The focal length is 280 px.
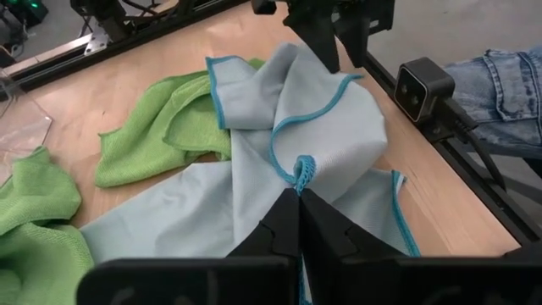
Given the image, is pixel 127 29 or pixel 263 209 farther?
pixel 127 29

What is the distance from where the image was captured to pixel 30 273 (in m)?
0.27

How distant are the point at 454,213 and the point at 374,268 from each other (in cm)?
21.5

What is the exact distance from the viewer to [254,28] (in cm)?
48.4

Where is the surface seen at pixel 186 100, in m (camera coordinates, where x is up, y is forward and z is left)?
(0.066, 0.330, 0.104)

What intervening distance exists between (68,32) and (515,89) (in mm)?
4524

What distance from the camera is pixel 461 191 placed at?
0.733 ft

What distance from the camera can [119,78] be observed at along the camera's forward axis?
1.661ft

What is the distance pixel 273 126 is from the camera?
0.28 metres

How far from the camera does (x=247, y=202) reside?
0.24m

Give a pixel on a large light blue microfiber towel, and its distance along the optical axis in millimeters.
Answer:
[329, 119], 270 millimeters

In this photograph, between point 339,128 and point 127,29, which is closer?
point 339,128

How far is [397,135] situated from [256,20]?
0.36 m

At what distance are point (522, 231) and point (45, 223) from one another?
437 millimetres

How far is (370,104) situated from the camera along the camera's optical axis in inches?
10.29

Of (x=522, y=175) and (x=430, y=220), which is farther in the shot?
(x=522, y=175)

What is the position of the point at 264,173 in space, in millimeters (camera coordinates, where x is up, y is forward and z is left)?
(-16, 255, 8)

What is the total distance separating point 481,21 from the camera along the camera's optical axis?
157.2cm
